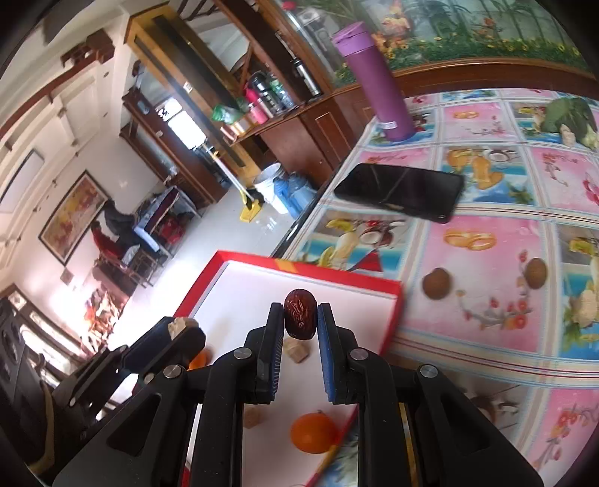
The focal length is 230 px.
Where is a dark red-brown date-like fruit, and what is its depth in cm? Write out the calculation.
Position in the image: (300, 305)
Edge pixels: (299, 288), (301, 339)
Size in the image = sqrt((301 - 299)^2 + (339 - 288)^2) = 51 px
Real size ≈ 2.9 cm
Distance from the camera = focal length * real size / size in the image = 230 * 2.9 / 51 = 13.1 cm
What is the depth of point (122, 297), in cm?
317.4
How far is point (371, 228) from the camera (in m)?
0.257
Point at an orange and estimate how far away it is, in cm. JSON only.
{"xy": [313, 433], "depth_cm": 11.4}
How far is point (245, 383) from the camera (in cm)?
6.9
